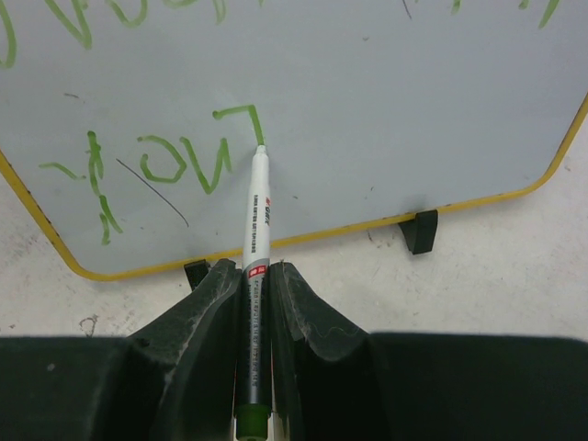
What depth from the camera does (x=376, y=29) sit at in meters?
0.17

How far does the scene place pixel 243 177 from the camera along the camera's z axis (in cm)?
20.6

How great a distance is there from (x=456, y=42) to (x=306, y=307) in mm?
150

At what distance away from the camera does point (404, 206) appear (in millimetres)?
251

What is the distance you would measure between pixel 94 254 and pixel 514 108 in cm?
24.1

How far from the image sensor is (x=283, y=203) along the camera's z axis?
227mm

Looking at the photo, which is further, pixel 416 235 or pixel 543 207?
pixel 543 207

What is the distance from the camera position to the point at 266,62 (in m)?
0.17

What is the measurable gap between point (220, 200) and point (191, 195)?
1.6cm

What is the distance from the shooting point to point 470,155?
234 millimetres

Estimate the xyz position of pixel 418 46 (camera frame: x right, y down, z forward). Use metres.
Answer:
(0.054, -0.077, 0.179)

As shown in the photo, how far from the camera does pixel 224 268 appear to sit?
4.99 inches

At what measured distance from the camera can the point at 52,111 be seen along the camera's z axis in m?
0.16

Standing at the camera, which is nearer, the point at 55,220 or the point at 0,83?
the point at 0,83

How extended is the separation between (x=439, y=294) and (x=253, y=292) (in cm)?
17.5

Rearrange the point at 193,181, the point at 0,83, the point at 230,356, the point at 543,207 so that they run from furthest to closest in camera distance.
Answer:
the point at 543,207, the point at 193,181, the point at 0,83, the point at 230,356

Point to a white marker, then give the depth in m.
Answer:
(256, 213), 0.159 m

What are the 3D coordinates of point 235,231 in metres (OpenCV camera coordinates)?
(-0.035, 0.006, 0.232)

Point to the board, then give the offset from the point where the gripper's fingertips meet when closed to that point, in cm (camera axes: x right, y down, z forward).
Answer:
(390, 101), offset (6.1, -7.5, 4.7)
